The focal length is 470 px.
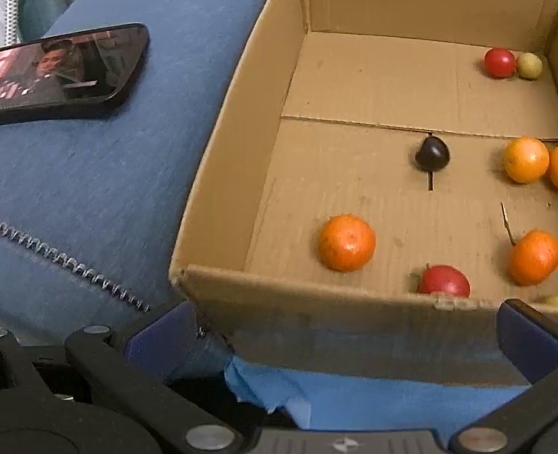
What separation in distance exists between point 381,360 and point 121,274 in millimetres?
164

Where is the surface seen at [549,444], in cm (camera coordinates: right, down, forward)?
(3.7, 3.2, 5.3)

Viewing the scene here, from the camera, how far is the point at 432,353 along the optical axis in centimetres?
25.4

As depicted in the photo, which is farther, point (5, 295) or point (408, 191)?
point (408, 191)

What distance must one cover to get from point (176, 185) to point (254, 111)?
0.302ft

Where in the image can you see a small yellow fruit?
(529, 65)

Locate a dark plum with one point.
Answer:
(432, 154)

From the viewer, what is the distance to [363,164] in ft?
1.242

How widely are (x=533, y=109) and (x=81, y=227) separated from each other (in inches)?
15.27

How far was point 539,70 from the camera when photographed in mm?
383

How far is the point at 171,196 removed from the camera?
282 millimetres

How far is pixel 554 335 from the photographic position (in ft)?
0.311

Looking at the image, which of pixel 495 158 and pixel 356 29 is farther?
pixel 356 29

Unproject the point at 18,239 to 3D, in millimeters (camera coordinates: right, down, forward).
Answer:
(-145, 10, 228)

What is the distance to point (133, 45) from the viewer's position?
278 mm

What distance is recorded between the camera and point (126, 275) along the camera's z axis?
9.87 inches

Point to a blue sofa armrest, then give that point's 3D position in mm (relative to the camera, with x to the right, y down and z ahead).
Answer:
[113,148], at (-101, -45, 266)

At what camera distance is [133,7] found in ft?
1.081

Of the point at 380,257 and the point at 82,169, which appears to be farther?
the point at 380,257

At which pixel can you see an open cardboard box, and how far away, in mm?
(213, 173), 278 mm

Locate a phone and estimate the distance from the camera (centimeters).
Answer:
(51, 77), 27.3 centimeters

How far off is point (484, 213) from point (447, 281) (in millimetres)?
87
